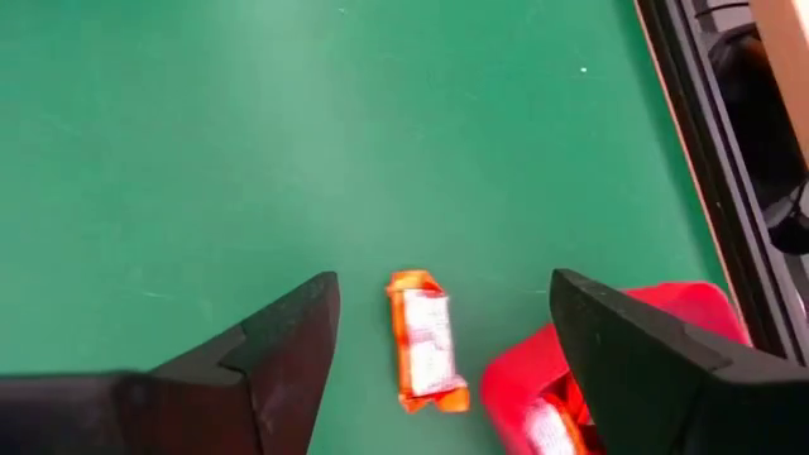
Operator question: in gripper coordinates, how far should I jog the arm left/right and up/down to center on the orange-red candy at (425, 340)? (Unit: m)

right 0.001 m and down 0.072 m

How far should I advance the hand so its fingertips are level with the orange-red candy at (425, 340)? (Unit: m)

approximately 0.081 m

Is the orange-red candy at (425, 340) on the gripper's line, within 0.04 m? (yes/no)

no

